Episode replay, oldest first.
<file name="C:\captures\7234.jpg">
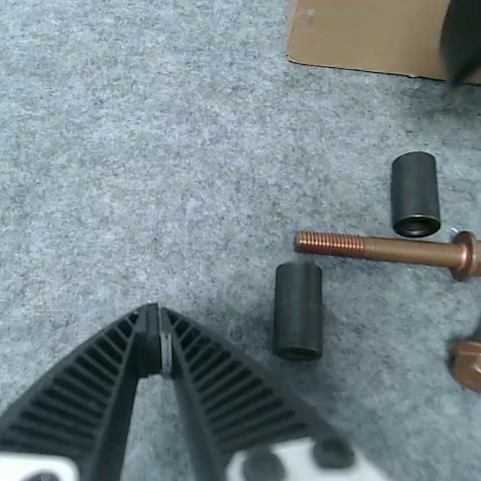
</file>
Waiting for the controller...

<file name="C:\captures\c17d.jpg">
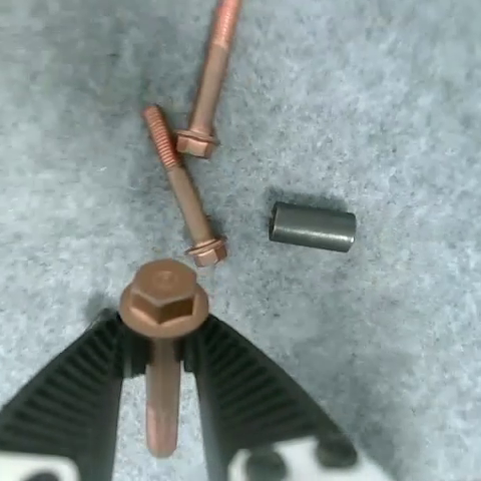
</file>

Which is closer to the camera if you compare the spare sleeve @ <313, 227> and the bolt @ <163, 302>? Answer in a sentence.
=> Between the spare sleeve @ <313, 227> and the bolt @ <163, 302>, the one that comes first in depth is the bolt.
